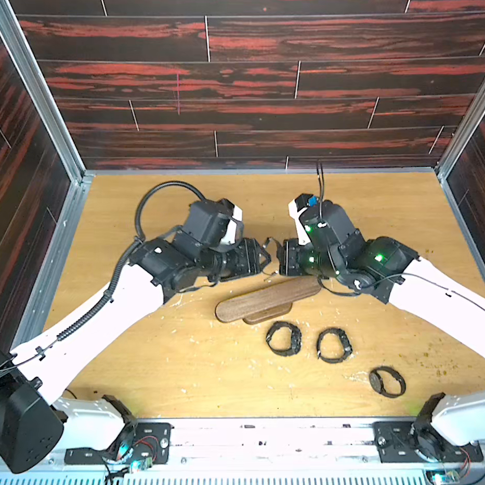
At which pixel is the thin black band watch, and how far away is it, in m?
(376, 382), 0.808 m
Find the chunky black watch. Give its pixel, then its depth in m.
(296, 344), 0.840 m
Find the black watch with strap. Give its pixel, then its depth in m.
(348, 349), 0.838 m
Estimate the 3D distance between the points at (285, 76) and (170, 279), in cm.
66.4
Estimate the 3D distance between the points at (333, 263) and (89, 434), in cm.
44.6
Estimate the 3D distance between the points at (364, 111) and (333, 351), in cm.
64.4
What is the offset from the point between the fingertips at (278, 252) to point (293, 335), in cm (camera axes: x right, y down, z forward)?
4.2, 19.3, 8.0
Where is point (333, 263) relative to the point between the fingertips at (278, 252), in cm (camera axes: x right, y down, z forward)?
6.3, -0.7, -20.5
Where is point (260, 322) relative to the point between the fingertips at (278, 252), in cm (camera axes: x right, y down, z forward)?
-3.0, 18.2, 13.5
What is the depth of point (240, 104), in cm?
104.7
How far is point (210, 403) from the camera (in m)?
0.814
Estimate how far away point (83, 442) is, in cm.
57.0
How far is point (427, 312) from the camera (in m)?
0.490
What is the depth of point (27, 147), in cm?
98.3
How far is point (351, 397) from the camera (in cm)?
81.7
